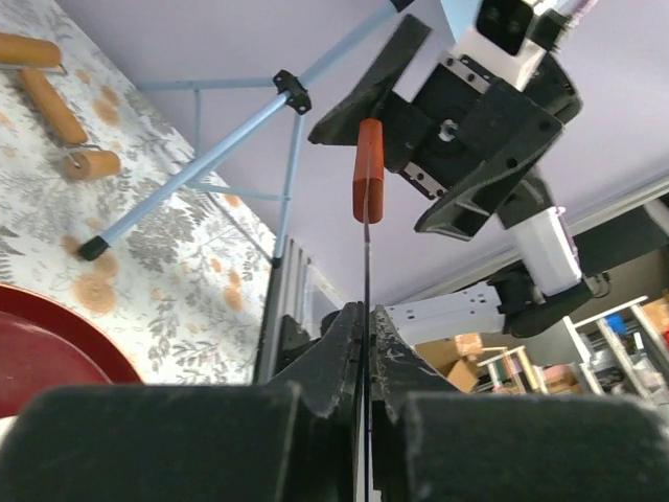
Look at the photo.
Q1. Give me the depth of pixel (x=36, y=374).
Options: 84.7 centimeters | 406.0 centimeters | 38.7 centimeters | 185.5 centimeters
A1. 38.7 centimeters

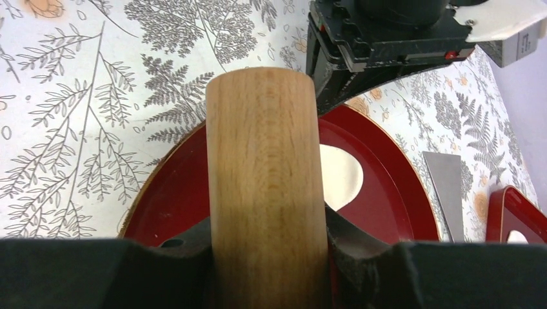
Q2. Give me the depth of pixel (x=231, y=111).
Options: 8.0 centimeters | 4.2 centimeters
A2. 8.0 centimeters

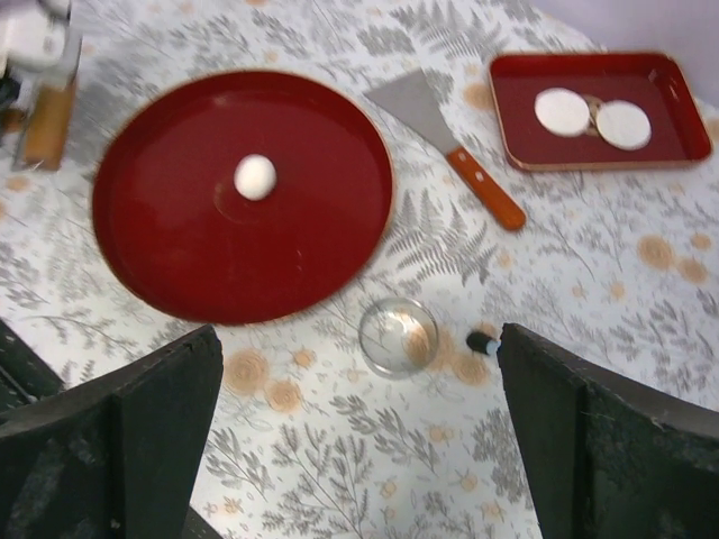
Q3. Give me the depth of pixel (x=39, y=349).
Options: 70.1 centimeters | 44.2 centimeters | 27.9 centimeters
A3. 44.2 centimeters

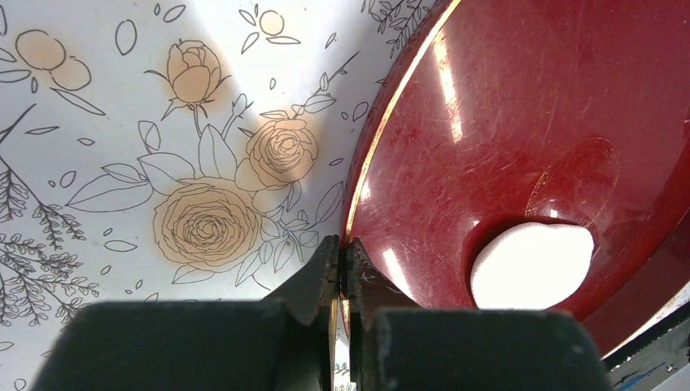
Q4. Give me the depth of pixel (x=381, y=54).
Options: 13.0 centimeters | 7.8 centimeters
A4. 13.0 centimeters

